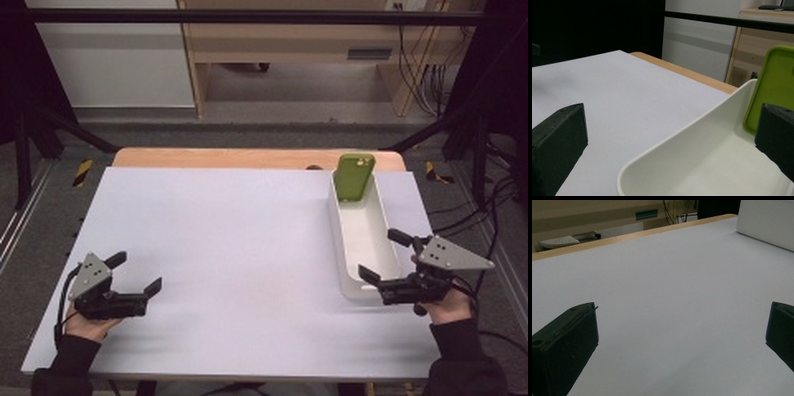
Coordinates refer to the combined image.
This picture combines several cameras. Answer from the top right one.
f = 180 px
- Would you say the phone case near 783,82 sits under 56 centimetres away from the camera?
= yes
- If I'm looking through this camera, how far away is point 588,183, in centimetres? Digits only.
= 22.2
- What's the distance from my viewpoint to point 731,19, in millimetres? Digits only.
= 1058
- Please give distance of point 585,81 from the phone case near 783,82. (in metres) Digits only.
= 0.442
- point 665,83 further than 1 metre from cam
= no
